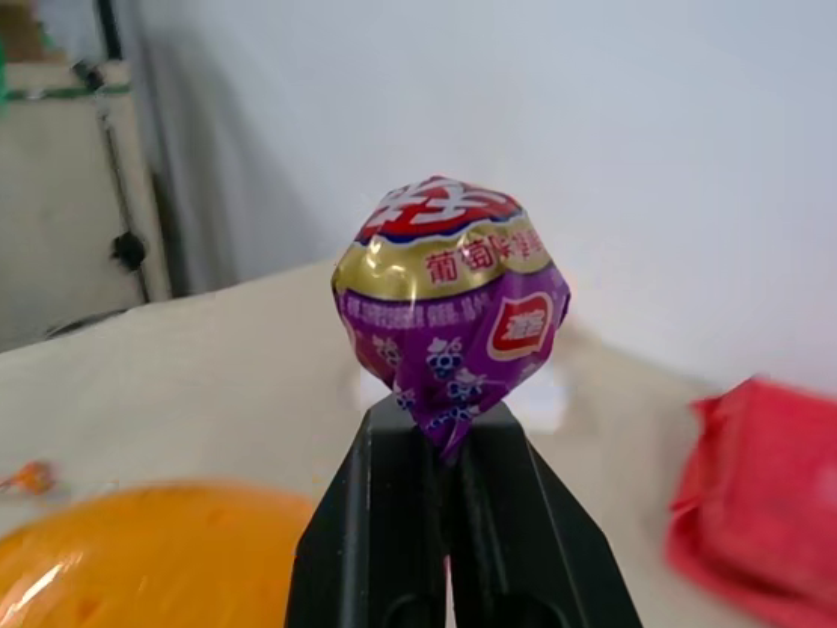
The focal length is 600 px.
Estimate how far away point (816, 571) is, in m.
0.358
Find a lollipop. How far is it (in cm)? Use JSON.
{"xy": [450, 302], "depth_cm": 7.0}
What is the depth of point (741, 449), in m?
0.454
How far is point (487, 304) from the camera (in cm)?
7.0
